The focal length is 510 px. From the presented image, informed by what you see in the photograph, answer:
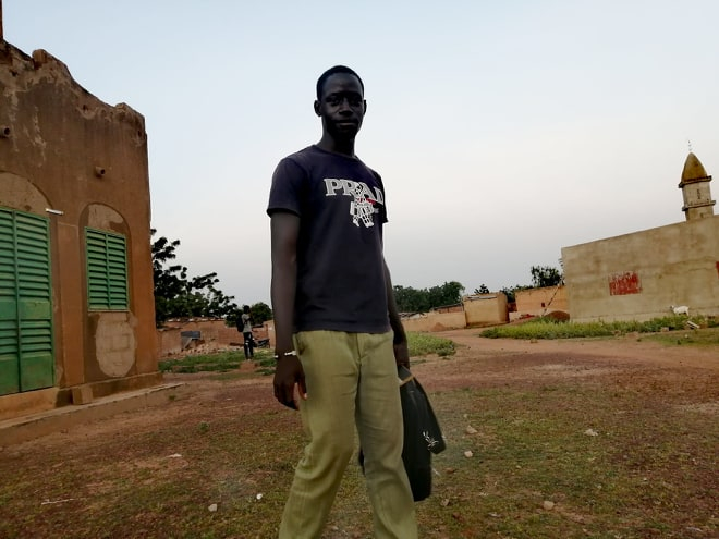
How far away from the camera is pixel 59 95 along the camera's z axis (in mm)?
6992

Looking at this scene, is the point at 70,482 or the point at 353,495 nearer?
the point at 353,495

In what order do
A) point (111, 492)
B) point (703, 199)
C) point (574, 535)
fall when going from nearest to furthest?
point (574, 535) < point (111, 492) < point (703, 199)

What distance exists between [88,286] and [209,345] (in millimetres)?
19221

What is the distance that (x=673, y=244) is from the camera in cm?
1755

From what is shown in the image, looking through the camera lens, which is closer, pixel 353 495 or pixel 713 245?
pixel 353 495

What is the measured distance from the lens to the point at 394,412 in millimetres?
1857

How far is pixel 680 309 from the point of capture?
17.1 metres

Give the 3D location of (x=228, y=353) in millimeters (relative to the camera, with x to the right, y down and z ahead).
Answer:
(-5246, 3352, 20312)

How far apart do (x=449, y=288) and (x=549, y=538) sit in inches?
2620

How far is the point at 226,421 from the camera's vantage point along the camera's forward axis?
5602 millimetres

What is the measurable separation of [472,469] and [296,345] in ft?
6.69

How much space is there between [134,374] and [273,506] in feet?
19.3

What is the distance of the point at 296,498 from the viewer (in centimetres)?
172

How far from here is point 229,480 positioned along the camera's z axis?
11.1 ft

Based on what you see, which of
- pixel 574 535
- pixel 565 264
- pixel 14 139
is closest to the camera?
pixel 574 535

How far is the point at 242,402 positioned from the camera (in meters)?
7.07

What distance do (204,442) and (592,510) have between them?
132 inches

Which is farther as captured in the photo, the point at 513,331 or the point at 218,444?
the point at 513,331

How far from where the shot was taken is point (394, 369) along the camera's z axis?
1918mm

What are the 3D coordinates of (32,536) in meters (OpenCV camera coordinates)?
(-1.75, 1.43, 2.72)

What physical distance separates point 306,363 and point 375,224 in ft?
2.09

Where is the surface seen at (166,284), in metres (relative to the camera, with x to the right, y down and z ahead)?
(-10.31, 0.81, 27.09)
